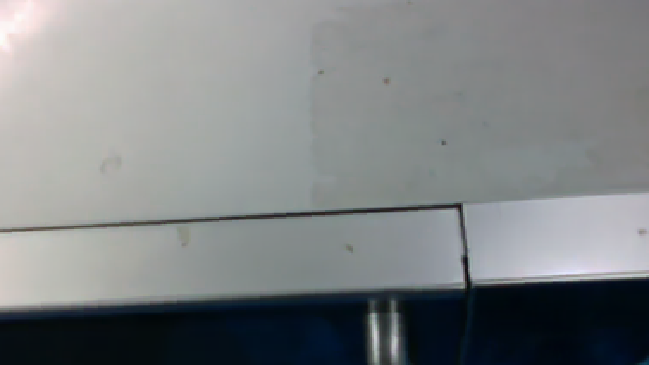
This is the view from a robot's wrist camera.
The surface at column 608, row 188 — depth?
21.0 cm
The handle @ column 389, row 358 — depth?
23.7 cm
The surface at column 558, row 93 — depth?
22.3 cm
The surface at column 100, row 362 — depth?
30.0 cm
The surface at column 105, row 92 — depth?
24.4 cm
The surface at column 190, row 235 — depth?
22.2 cm
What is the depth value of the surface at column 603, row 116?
21.8 cm
